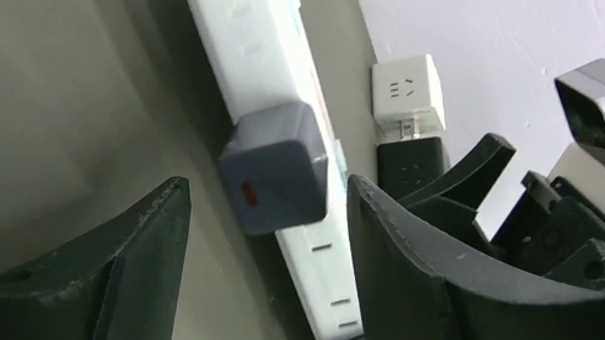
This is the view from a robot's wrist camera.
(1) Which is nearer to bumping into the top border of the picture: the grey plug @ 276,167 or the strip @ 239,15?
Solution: the strip
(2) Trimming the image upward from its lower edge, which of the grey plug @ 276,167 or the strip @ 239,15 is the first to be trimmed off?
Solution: the grey plug
